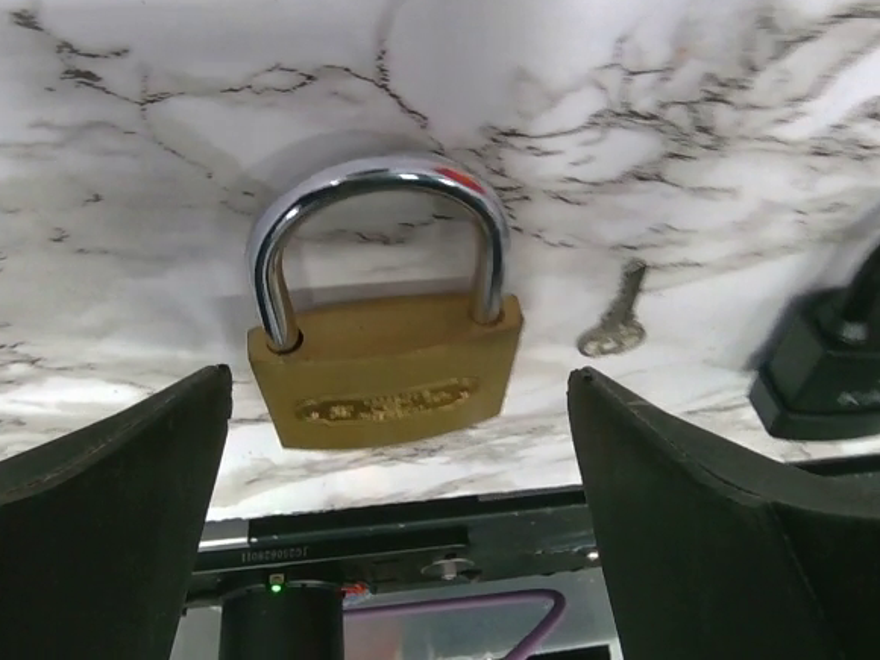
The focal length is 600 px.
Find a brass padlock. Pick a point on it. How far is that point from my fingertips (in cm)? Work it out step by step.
Where the fingertips would meet: at (398, 378), depth ≈ 14.9 cm
Brass padlock: at (392, 370), depth ≈ 14.7 cm
Ahead = object depth - fingertip depth = 14.7 - 14.9 = -0.2 cm
Right of the fingertips ≈ -0.2 cm
Down from the fingertips ≈ -0.2 cm
Total distance = √(ahead² + right² + down²) = √((-0.2)² + (-0.2)² + (-0.2)²) = 0.3 cm
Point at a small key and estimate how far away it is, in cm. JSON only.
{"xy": [618, 334], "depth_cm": 17.7}
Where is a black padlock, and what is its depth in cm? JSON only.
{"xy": [830, 383], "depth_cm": 16.7}
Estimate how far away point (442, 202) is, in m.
0.126
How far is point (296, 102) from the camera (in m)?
0.103
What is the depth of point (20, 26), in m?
0.087
